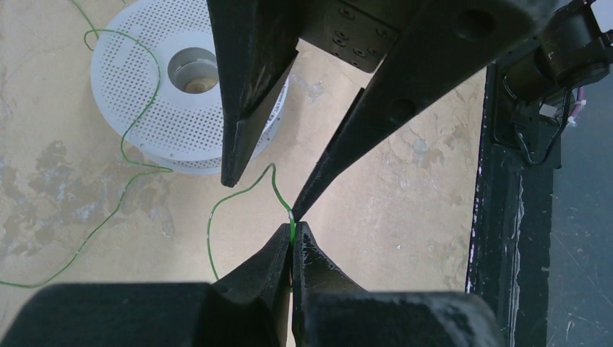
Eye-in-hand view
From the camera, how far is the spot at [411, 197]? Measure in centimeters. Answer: 40.7 cm
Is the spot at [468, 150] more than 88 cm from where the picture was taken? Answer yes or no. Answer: no
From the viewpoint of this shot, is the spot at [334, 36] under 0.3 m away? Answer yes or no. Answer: yes
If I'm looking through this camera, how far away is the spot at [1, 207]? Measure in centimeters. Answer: 32.7 cm
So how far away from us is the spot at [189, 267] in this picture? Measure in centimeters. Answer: 34.5 cm
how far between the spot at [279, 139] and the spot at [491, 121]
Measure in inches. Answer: 12.1 in
